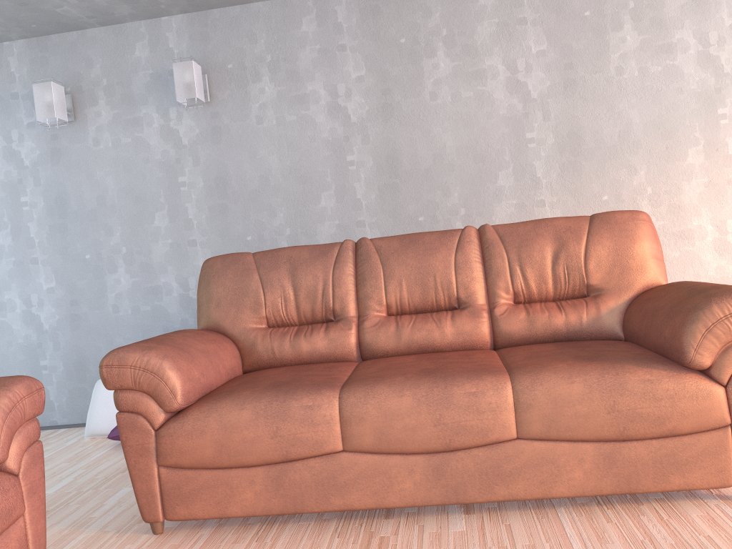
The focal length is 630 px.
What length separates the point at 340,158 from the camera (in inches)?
149

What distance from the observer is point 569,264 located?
8.68 ft

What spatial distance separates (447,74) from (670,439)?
2.46 metres

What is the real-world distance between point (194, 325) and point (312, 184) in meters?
1.14

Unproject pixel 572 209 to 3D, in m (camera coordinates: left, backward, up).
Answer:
(-1.19, -3.64, 0.38)

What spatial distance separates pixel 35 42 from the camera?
3.98 m

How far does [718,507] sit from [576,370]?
1.89 ft

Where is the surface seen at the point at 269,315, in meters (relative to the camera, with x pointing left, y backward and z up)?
(0.42, -2.80, -0.18)

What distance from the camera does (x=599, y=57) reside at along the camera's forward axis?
3594 mm

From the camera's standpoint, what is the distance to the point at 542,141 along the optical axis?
3.65 meters

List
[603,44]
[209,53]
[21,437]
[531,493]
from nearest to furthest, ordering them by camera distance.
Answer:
[21,437] < [531,493] < [603,44] < [209,53]

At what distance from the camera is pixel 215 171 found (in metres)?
3.87

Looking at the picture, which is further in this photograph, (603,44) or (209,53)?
(209,53)

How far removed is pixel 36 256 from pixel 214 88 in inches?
61.7

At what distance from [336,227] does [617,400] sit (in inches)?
86.4

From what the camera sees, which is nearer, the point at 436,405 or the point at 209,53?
the point at 436,405

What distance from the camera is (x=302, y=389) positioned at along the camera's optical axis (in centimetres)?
215

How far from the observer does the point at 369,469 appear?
6.74ft

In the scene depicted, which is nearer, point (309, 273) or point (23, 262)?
point (309, 273)

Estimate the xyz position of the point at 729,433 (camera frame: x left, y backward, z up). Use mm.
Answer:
(-1105, -1927, -483)

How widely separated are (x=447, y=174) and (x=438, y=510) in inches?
83.4

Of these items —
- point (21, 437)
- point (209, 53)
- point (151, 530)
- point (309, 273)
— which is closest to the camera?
point (21, 437)

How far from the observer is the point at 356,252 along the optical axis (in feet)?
9.42
